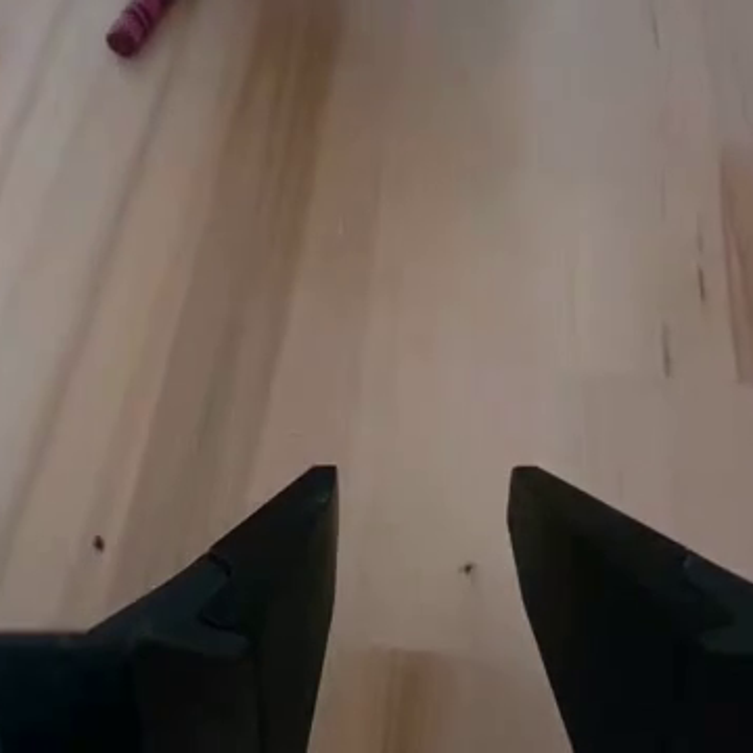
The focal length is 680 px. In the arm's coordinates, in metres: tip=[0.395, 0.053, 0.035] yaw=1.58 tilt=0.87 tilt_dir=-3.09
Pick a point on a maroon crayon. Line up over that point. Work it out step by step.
Maroon crayon: pixel (130, 34)
Going straight down, the gripper lands at: (433, 560)
Offset right in the image ≈ -0.086 m
Offset up in the image ≈ 0.155 m
Image right, in the arm's axes = (cos(yaw), sin(yaw)) = (cos(1.58), sin(1.58)) = (-0.009, 1.000)
Image up, in the arm's axes = (-sin(yaw), cos(yaw)) = (-1.000, -0.009)
Move = offset right · image right + offset up · image up = -0.086 · (-0.009, 1.000) + 0.155 · (-1.000, -0.009) = (-0.154, -0.087) m
New position = tip + move = (0.395, 0.053) + (-0.154, -0.087) = (0.241, -0.034) m
Distance to move = √((-0.154)² + (-0.087)²) = 0.177 m
Lined up already (within 0.02 m)? 0.177 ≥ 0.02, so no
